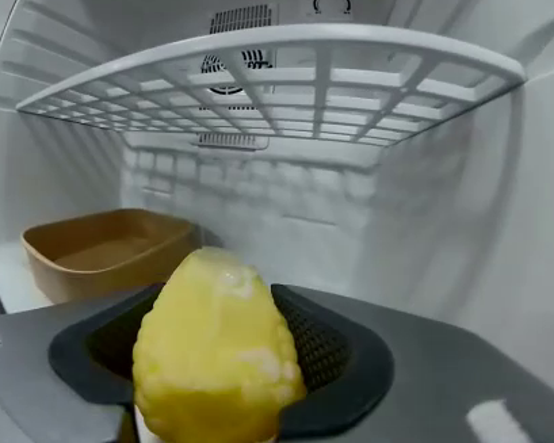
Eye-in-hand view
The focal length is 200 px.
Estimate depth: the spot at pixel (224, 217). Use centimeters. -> Estimated at 24.4 centimeters.
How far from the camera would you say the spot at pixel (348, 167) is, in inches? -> The camera is 8.4 inches from the spot at pixel (348, 167).
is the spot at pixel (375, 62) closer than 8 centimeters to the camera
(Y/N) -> N
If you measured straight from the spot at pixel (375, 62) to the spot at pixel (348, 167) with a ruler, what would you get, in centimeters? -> Approximately 11.9 centimeters.
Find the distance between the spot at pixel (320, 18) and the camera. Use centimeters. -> 17.8 centimeters, roughly.
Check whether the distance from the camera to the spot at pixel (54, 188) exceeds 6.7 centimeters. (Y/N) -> Y
